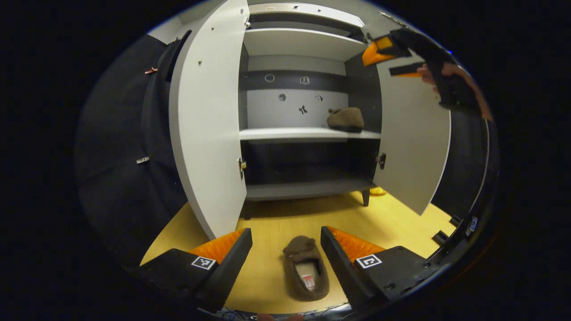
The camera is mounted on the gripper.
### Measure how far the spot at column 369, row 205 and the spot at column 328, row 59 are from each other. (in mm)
817 mm

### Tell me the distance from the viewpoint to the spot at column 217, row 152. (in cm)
24.2 cm

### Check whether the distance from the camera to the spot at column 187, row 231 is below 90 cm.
Yes

